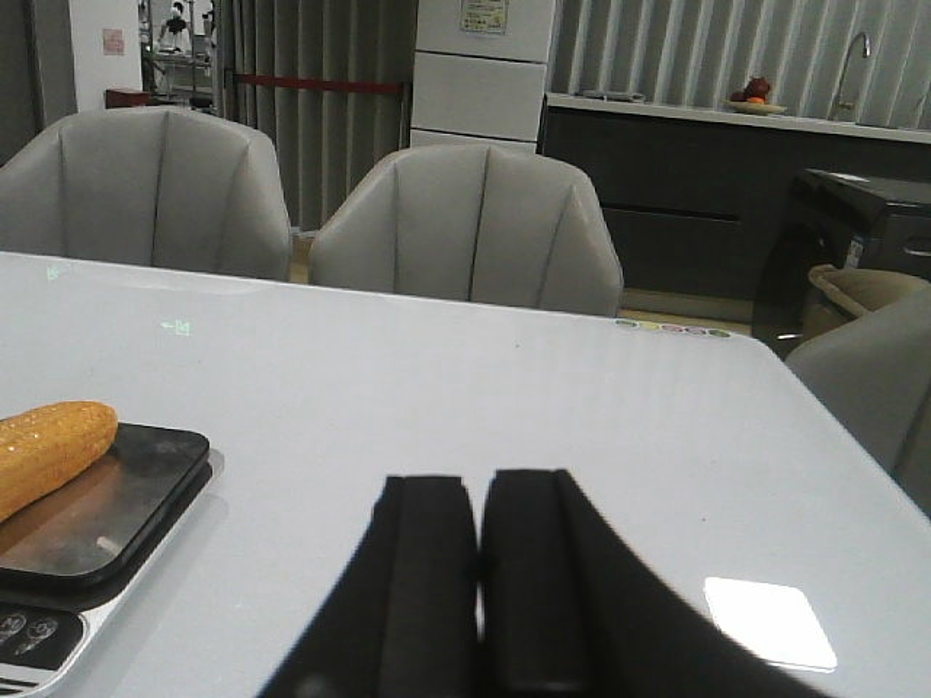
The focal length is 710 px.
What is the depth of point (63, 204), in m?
1.150
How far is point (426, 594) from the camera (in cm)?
8.4
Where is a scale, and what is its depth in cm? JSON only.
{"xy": [88, 522], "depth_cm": 36.6}
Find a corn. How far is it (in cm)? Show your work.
Pixel: (48, 448)
Edge pixels: (25, 412), (67, 482)
Size in pixels = √((67 - 25)² + (482 - 412)²) = 82 px
True size ≈ 4.4 cm
Depth = focal length × true size / size in pixels = 710 × 4.4 / 82 = 38.1 cm
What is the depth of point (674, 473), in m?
0.546
